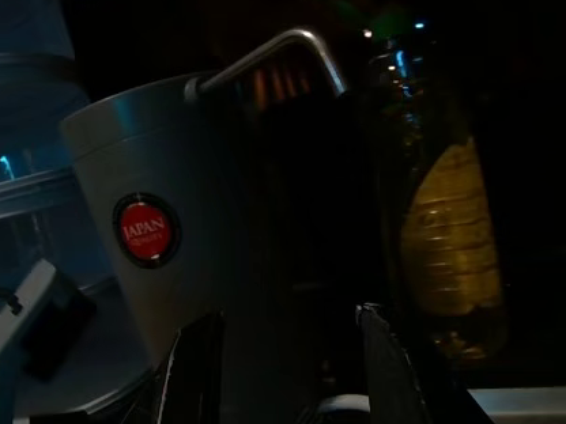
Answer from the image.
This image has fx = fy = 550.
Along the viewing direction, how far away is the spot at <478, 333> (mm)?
406

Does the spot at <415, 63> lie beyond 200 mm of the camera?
Yes

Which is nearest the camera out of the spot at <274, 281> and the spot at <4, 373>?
spot at <4, 373>

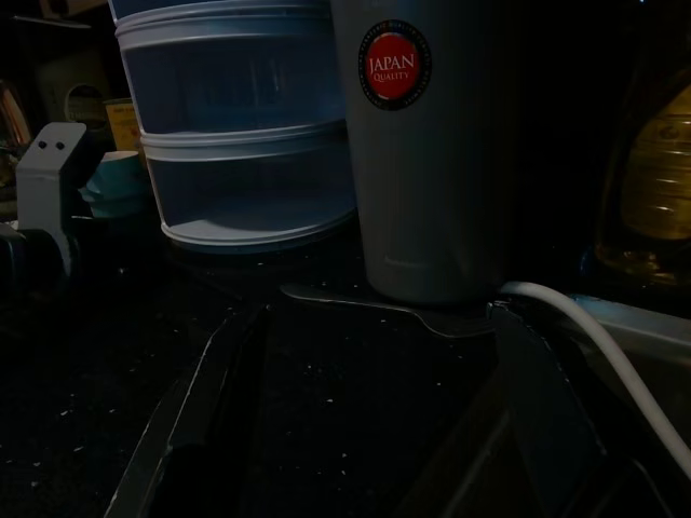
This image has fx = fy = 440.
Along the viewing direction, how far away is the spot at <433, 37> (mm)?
232

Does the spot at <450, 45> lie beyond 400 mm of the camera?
No

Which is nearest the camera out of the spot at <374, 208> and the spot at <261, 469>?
spot at <261, 469>

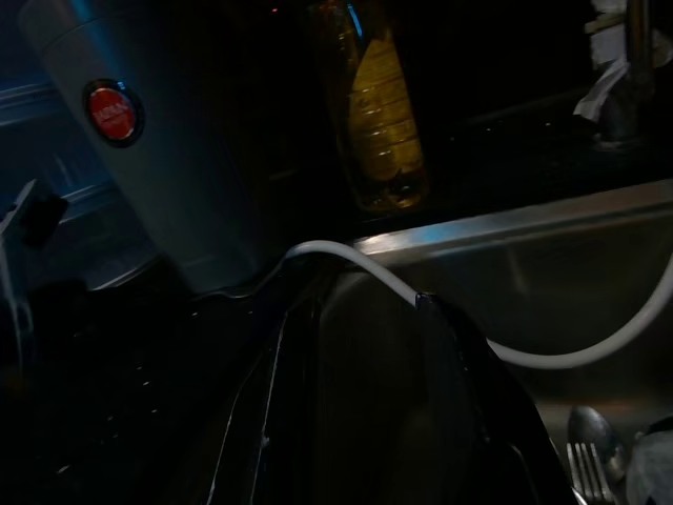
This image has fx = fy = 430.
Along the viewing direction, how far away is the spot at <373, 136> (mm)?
404

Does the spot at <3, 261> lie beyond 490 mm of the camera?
No

